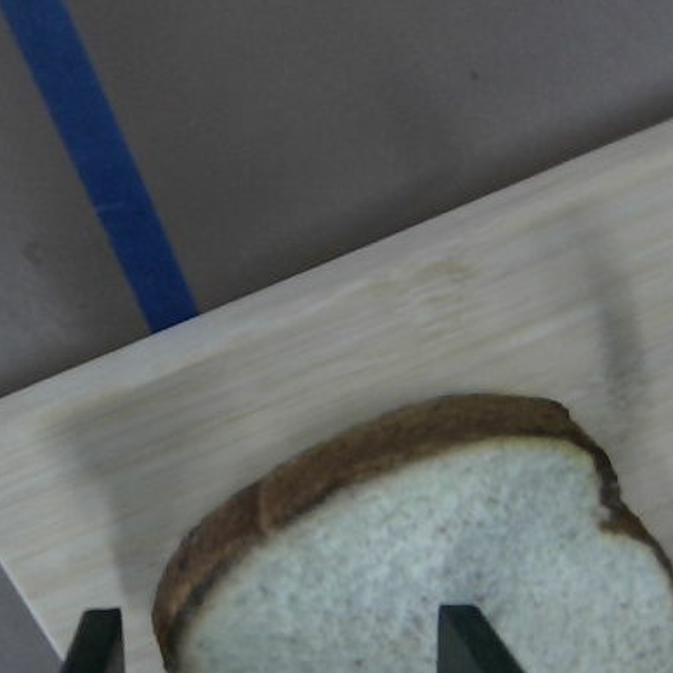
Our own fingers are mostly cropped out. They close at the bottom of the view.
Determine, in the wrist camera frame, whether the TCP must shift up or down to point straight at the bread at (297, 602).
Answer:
up
